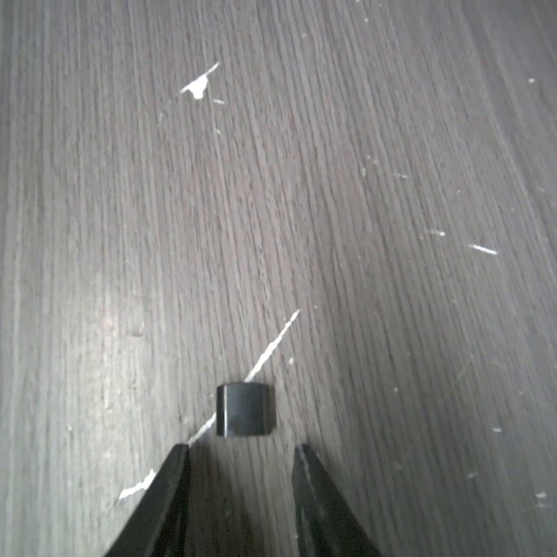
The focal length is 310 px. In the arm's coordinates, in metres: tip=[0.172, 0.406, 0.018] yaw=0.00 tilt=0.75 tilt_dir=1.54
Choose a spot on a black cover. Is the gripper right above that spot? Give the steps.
Black cover: at (247, 409)
Spot straight below the gripper: (249, 456)
Offset right in the picture ~ -0.001 m
Offset up in the picture ~ 0.014 m
Picture right, in the arm's axes = (cos(yaw), sin(yaw)) = (cos(0.00), sin(0.00)) = (1.000, 0.000)
Picture up, in the arm's axes = (-sin(yaw), cos(yaw)) = (0.000, 1.000)
Move = offset right * picture right + offset up * picture up = -0.001 * (1.000, 0.000) + 0.014 * (0.000, 1.000) = (-0.001, 0.014) m
Target = tip + move = (0.172, 0.406) + (-0.001, 0.014) = (0.171, 0.420) m
Length of the move = sqrt((-0.001)**2 + 0.014**2) = 0.014 m
Lined up (within 0.02 m)? 0.014 < 0.02, so yes
